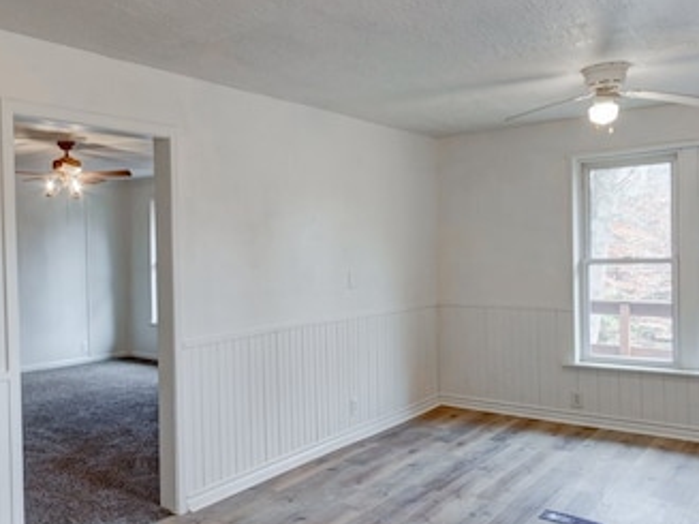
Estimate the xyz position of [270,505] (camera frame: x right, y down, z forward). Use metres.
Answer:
(-0.46, 1.37, 3.64)

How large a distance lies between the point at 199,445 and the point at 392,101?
2522 millimetres

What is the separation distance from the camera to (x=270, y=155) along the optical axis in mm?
4138

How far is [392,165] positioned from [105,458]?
124 inches

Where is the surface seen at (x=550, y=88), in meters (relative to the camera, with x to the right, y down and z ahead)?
(1.19, -1.07, 4.34)

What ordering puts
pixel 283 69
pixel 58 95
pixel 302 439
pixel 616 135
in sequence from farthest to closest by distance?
pixel 616 135, pixel 302 439, pixel 283 69, pixel 58 95

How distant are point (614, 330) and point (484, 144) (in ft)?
5.90

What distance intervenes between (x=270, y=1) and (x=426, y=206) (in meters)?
3.56

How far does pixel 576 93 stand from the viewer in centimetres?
447

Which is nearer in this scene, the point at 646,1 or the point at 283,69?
the point at 646,1

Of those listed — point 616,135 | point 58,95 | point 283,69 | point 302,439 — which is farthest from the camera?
point 616,135

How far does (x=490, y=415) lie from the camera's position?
18.9 feet

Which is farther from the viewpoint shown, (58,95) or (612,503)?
(612,503)

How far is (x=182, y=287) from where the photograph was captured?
3.45 metres

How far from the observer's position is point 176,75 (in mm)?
3416

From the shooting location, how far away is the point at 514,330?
19.0ft

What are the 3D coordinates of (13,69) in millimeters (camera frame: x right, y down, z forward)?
(-1451, -838, 2595)

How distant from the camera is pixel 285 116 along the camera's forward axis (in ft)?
14.0

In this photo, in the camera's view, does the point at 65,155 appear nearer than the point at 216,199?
No

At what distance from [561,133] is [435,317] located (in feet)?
6.00

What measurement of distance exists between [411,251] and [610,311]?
156 cm

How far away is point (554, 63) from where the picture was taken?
3.74 meters

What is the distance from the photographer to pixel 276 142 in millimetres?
4193
